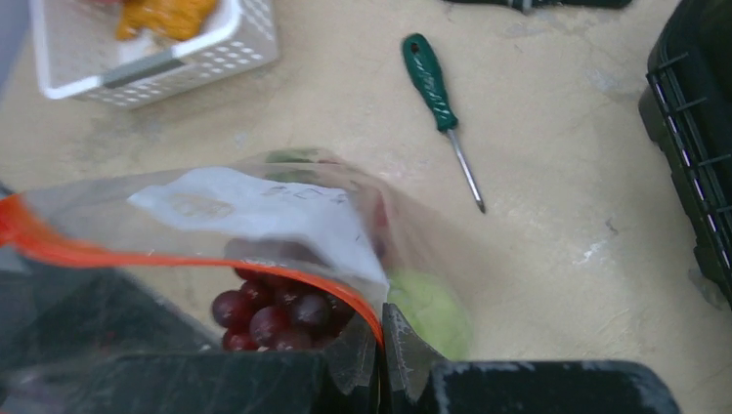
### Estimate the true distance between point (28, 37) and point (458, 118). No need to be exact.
54 centimeters

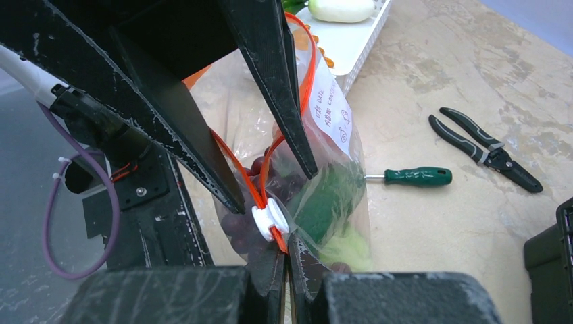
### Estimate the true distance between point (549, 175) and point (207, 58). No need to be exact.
48 centimeters

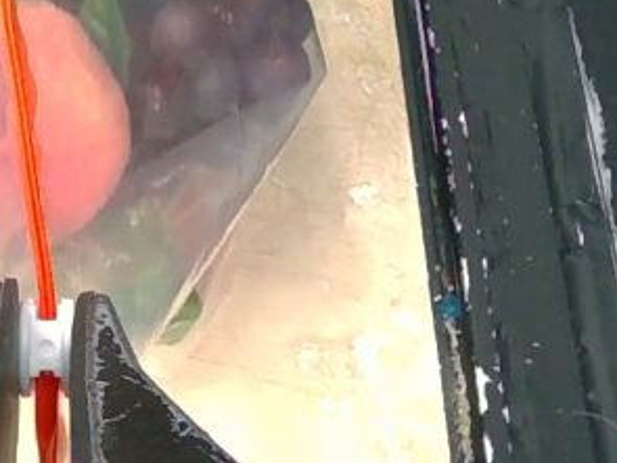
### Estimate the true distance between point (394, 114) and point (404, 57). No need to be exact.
3 centimeters

